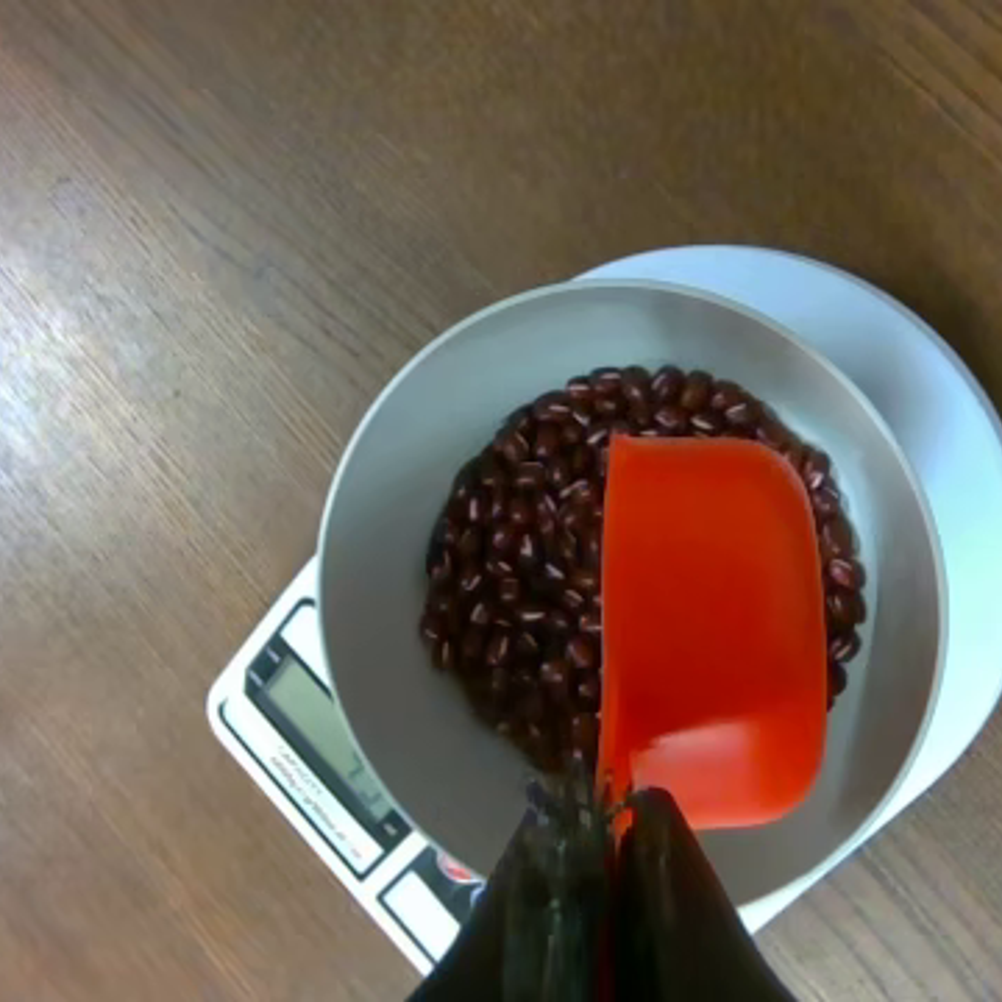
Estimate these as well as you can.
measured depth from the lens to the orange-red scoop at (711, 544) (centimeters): 10.9
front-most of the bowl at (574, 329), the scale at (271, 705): bowl
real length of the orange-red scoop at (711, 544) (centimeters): 4.7
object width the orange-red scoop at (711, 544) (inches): 1.0
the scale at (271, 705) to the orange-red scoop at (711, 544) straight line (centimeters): 20.1
